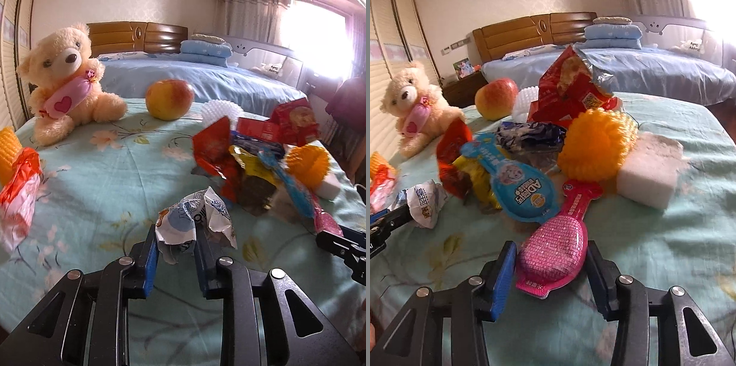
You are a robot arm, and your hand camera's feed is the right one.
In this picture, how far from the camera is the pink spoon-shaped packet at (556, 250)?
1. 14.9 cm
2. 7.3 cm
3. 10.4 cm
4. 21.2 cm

3.

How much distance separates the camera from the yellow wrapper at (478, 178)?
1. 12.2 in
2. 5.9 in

2.

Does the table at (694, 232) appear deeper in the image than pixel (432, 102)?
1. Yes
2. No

2.

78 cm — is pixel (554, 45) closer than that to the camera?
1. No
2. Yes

1.

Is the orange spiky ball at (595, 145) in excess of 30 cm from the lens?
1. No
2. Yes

1.

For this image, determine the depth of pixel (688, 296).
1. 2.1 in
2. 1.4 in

1.

